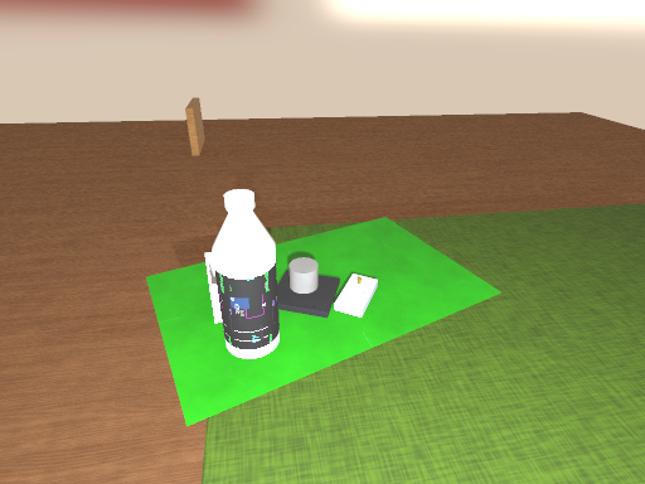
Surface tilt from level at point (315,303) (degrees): 1
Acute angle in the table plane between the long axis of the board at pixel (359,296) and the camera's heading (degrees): 22
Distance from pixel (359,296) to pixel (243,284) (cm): 19.6
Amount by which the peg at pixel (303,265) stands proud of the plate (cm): 3.5
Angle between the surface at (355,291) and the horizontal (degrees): 1
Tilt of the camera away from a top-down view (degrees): 60
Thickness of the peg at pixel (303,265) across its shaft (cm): 4.2
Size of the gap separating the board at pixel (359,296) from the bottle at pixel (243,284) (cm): 8.5
